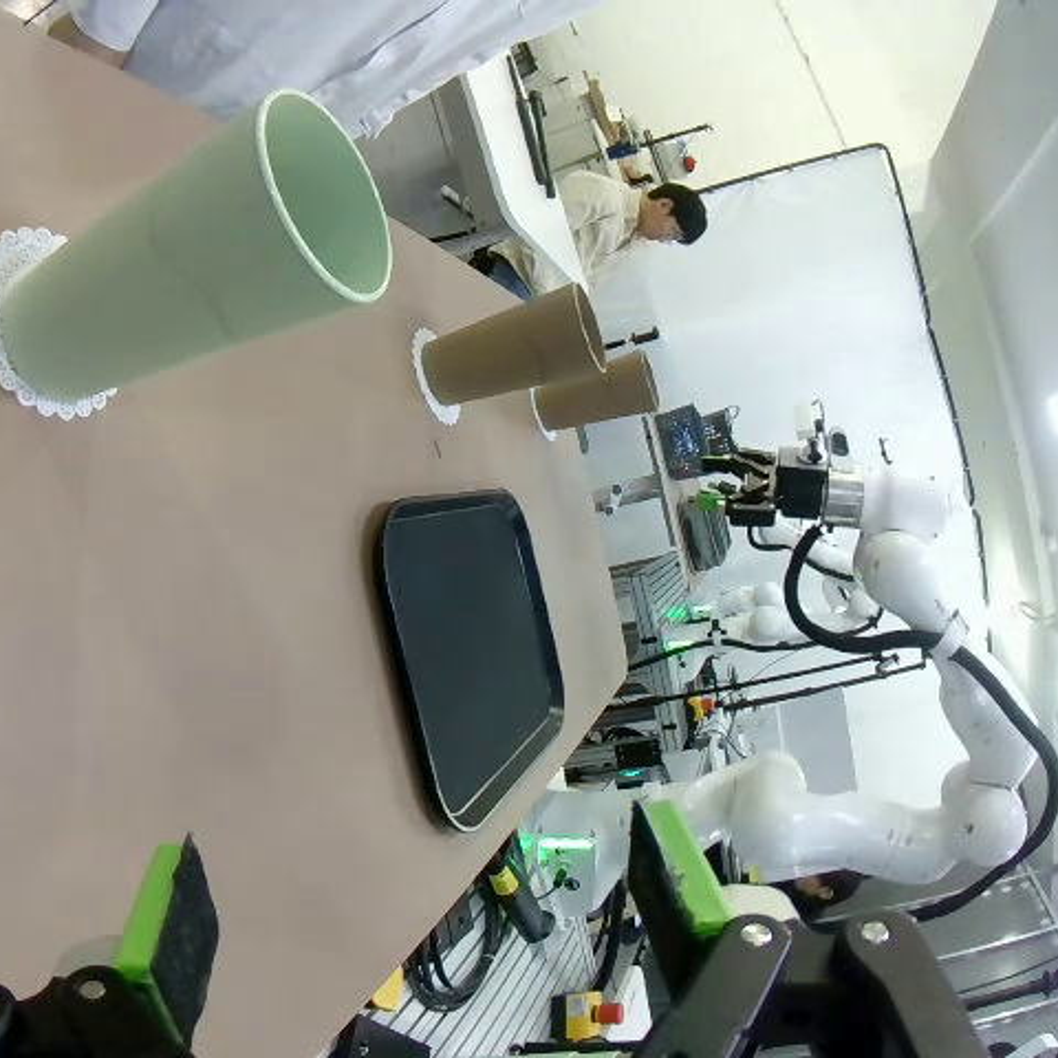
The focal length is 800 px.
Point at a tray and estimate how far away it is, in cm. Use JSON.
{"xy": [457, 571], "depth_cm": 69.8}
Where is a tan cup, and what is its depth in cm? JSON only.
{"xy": [545, 340], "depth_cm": 69.9}
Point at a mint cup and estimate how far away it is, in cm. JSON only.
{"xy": [256, 236], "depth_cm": 24.2}
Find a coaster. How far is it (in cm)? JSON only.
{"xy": [16, 252], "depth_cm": 31.8}
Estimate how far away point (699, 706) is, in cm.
265.9
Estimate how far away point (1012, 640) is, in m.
3.393
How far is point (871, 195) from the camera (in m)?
3.213
